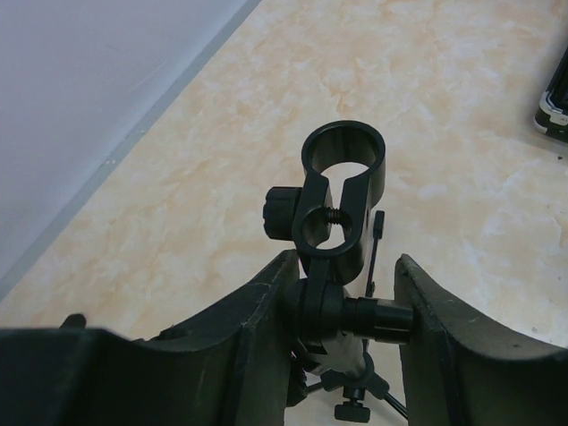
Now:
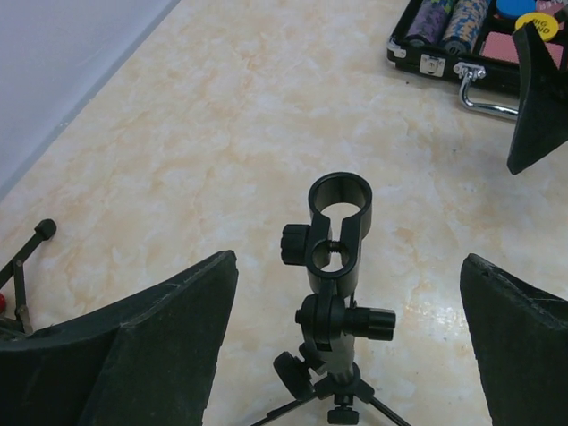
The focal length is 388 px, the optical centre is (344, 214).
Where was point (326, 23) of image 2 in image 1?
[443, 51]
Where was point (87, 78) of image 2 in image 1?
[141, 104]
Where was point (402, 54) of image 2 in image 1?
[564, 120]
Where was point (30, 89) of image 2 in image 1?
[73, 124]
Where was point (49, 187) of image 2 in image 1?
[84, 258]
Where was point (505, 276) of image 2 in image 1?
on the gripper
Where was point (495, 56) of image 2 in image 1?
out of view
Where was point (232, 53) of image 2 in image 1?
[318, 85]
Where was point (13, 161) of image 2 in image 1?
[49, 212]
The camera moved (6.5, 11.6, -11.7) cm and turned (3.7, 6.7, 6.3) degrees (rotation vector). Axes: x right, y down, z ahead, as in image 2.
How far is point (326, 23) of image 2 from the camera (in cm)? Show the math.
Same point in image 1: (443, 51)
Lens distortion: small
With the camera's turn undone = (443, 51) rotated by (-3.7, -6.7, -6.3) degrees = (378, 76)
Parallax in y = 76 − 23 = 53 px
Pixels from centre = 76 − 214 = -138 px
Depth = (focal length × move down − pixels from centre × move ahead) ÷ parallax = (388 × 11.6 − (-138) × (-11.7)) ÷ 53 = (4500.8 − 1614.6) ÷ 53 = 2886.2 ÷ 53 = 54.5 cm
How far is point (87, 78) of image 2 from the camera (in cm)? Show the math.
Same point in image 1: (141, 104)
Lens distortion: small
With the camera's turn undone = (141, 104) rotated by (-3.7, -6.7, -6.3) degrees = (72, 150)
Parallax in y = 150 − 78 = 72 px
Pixels from centre = 150 − 214 = -64 px
Depth = (focal length × move down − pixels from centre × move ahead) ÷ parallax = (388 × 11.6 − (-64) × (-11.7)) ÷ 72 = (4500.8 − 748.8) ÷ 72 = 3752 ÷ 72 = 52.1 cm
